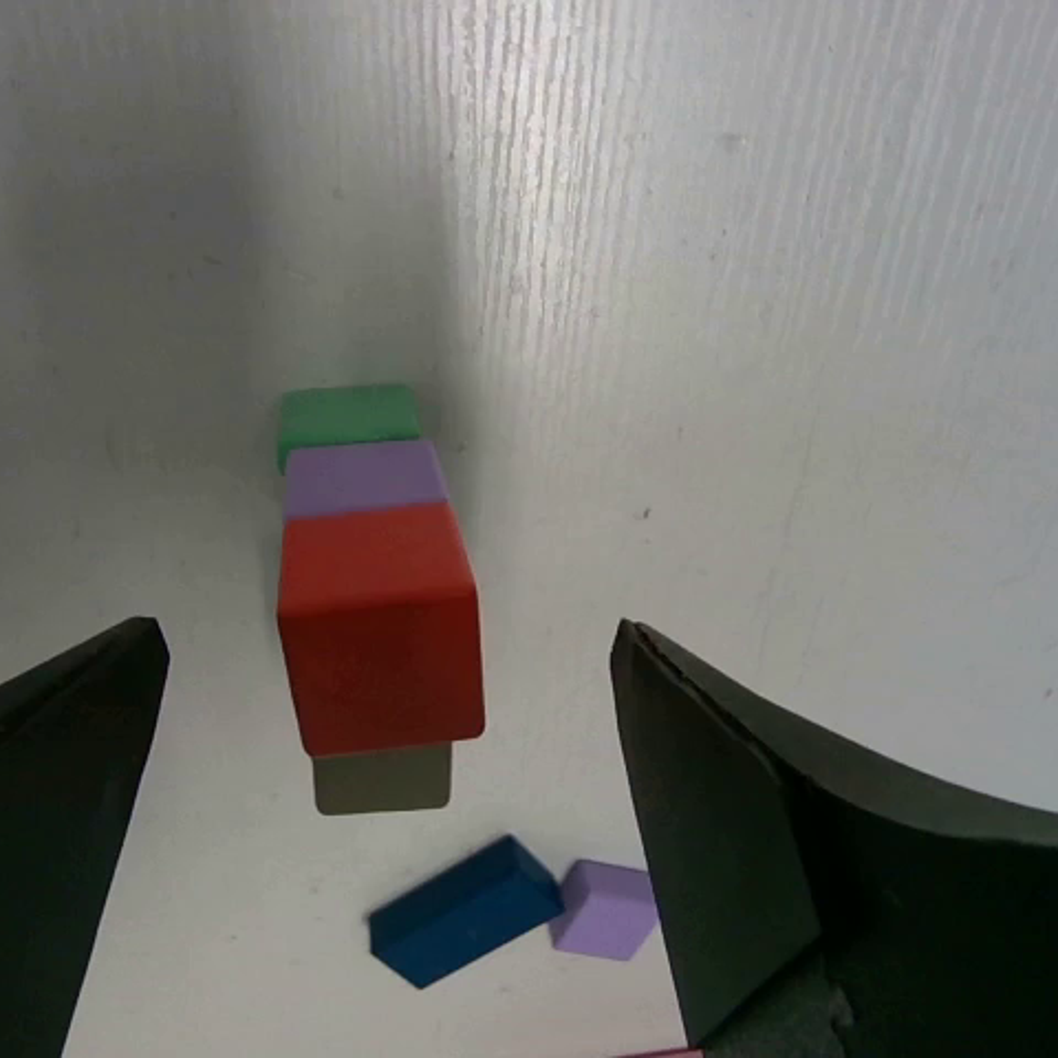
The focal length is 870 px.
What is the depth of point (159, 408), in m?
0.201
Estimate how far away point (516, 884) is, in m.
0.273
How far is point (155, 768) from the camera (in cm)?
25.3
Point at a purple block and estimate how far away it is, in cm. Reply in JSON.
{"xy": [609, 904], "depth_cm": 28.2}
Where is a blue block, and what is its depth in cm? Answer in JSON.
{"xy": [463, 909], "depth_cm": 27.6}
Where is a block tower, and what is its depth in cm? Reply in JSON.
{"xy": [375, 578], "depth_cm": 13.1}
